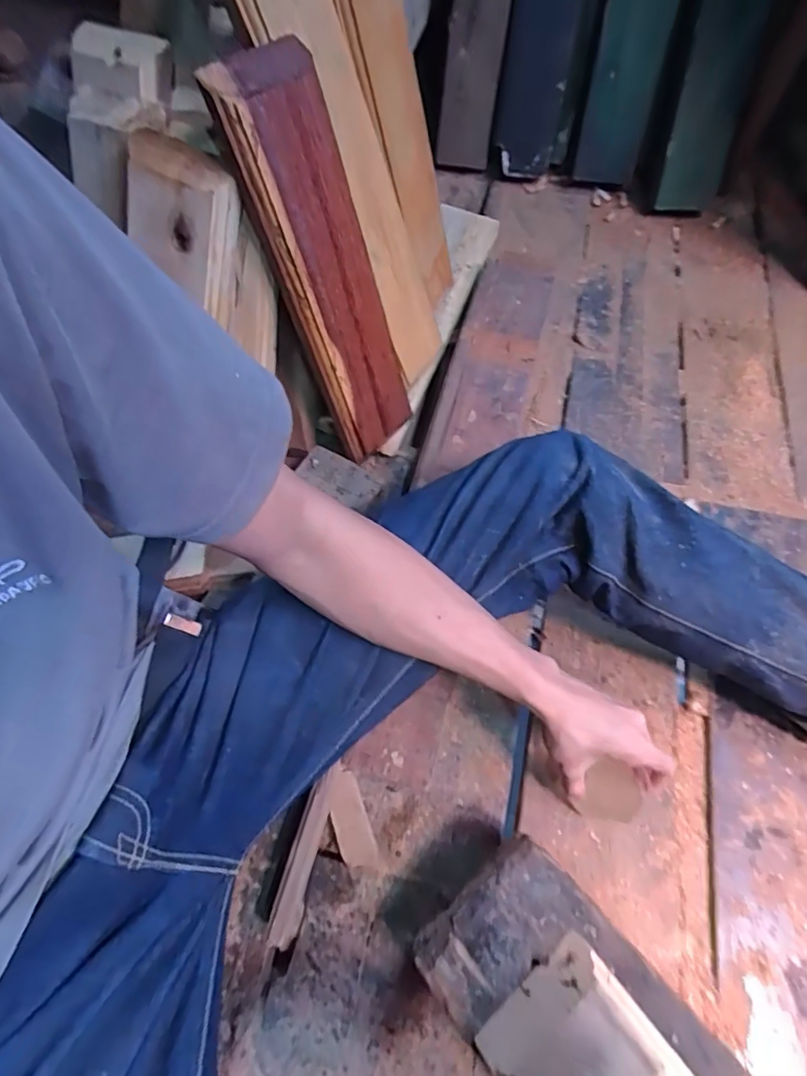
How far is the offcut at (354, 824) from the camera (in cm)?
55.9
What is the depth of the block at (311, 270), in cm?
57.3
